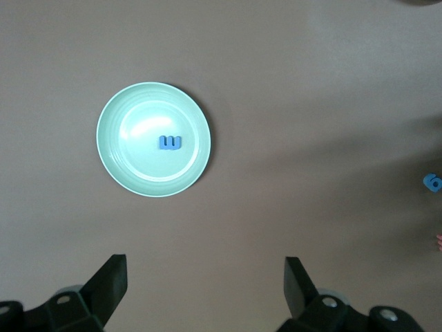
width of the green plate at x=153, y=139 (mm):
198
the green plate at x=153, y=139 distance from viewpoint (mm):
484
